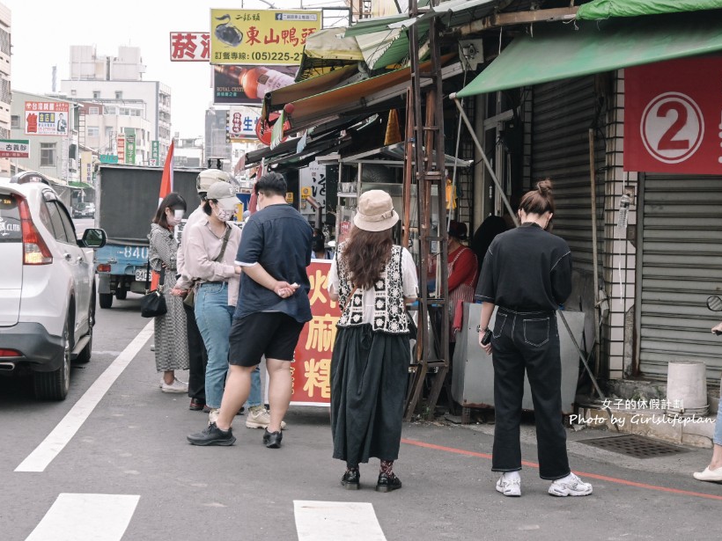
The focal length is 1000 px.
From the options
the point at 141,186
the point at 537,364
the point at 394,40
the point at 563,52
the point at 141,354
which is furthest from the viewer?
the point at 141,186

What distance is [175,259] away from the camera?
9.06 meters

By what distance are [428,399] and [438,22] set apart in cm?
301

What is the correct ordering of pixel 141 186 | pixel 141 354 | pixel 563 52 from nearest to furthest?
pixel 563 52
pixel 141 354
pixel 141 186

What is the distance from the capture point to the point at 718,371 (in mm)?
8160

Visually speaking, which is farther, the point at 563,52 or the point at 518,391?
the point at 563,52

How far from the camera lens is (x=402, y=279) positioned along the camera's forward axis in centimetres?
603

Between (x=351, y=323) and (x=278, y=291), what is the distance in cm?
81

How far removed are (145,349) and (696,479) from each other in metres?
7.49

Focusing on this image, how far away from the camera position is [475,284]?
30.6 feet

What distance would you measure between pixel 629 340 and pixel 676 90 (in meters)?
2.12

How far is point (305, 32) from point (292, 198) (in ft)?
14.2

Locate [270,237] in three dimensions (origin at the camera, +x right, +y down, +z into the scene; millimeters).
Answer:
(-595, -215, 6623)

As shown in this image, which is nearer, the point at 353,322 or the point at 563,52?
the point at 353,322

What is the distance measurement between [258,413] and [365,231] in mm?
2316

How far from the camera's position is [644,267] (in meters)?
8.27

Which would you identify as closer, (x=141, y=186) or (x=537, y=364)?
(x=537, y=364)

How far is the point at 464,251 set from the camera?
28.5ft

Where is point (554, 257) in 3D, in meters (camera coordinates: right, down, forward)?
(1.13, -0.08, 5.87)

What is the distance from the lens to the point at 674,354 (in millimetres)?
8264

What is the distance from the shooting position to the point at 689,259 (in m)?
8.17

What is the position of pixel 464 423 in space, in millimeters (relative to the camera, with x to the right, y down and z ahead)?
(829, 1228, 8039)

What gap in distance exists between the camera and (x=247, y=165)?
677 inches
